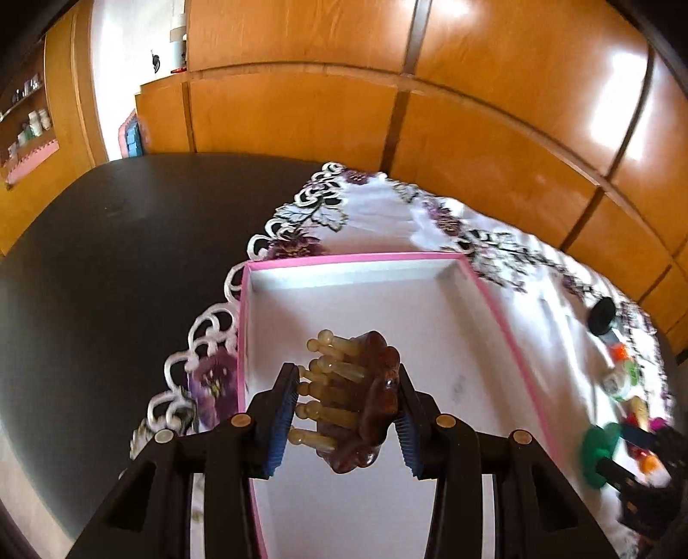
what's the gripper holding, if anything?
a brown translucent thing with pale knobby prongs
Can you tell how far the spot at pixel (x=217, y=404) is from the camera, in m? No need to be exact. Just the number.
0.15
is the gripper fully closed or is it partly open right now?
partly open
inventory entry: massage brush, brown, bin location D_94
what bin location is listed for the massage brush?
D_94
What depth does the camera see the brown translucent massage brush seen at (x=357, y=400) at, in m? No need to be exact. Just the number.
0.10
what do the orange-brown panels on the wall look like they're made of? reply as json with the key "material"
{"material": "wood"}
